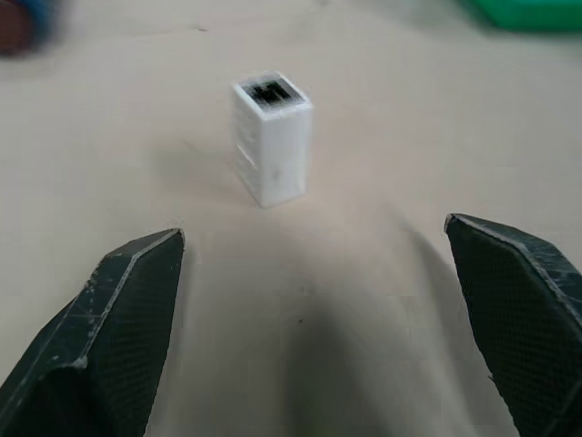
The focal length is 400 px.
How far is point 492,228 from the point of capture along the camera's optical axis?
0.086 metres

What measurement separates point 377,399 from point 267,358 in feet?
0.083

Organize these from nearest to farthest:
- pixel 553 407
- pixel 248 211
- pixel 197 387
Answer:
pixel 553 407, pixel 197 387, pixel 248 211

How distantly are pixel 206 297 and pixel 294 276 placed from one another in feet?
0.076

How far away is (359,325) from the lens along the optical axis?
97 mm

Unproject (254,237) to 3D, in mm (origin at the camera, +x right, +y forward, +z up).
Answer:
(-11, 114, -5)

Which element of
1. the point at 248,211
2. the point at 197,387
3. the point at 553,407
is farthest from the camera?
the point at 248,211

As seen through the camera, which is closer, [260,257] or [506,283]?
[506,283]

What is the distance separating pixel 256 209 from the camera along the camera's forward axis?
12.0 centimetres

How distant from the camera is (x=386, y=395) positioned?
3.41 inches

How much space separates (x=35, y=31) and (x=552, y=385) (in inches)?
8.55

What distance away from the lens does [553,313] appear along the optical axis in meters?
0.062

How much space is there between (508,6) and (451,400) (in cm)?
20.0

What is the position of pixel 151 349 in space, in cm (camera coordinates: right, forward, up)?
(-2.7, 7.5, -2.5)

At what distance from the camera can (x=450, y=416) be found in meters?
0.084

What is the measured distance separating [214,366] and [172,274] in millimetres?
23

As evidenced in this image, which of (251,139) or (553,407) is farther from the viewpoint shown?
(251,139)

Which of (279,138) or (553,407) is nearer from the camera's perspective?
(553,407)

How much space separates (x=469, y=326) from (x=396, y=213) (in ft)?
0.125

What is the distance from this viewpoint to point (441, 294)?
0.103 metres

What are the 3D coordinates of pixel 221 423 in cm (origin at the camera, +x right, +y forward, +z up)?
(-1.4, 8.0, -4.2)

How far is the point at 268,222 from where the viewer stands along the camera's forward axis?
0.118 m

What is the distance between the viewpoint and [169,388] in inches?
3.29
